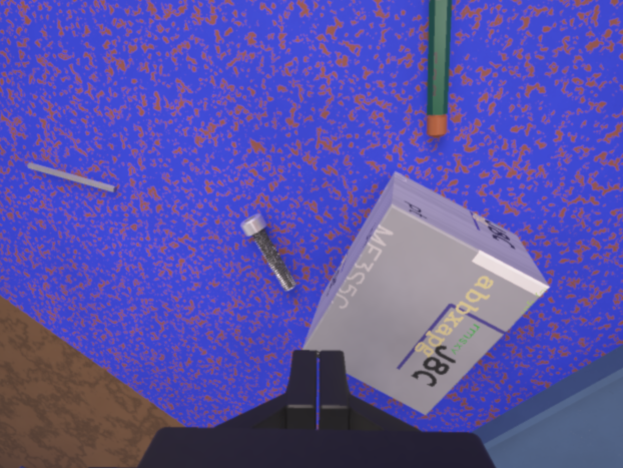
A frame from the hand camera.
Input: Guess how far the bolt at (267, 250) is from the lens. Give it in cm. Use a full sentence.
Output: From the viewpoint of this photo, the bolt at (267, 250) is 20.1cm away.
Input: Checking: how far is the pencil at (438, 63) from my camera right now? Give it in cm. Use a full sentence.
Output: The distance from the camera to the pencil at (438, 63) is 14.9cm.
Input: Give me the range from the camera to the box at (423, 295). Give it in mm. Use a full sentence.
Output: The camera is separated from the box at (423, 295) by 147mm.
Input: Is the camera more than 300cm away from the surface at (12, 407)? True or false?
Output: False
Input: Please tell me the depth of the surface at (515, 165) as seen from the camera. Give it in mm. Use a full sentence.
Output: The z-distance from the camera to the surface at (515, 165) is 165mm.
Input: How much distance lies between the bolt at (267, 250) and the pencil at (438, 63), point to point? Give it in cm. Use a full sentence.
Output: Measured in 3D, the distance from the bolt at (267, 250) to the pencil at (438, 63) is 11.7cm.
